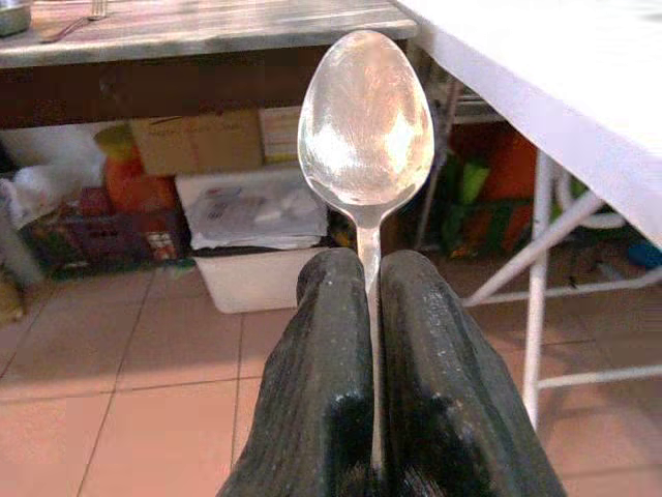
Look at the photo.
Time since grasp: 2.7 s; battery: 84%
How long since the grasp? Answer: It has been 2.7 s since the grasp.
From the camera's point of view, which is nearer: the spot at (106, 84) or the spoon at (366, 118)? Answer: The spoon at (366, 118).
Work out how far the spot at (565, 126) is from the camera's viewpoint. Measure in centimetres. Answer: 28.1 centimetres.
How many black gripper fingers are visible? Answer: There are two black gripper fingers.
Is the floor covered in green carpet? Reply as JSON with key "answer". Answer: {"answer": "no"}
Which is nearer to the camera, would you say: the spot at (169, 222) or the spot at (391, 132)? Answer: The spot at (391, 132).
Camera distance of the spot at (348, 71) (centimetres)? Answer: 12.5 centimetres.
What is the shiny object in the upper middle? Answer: It is a metal spoon.
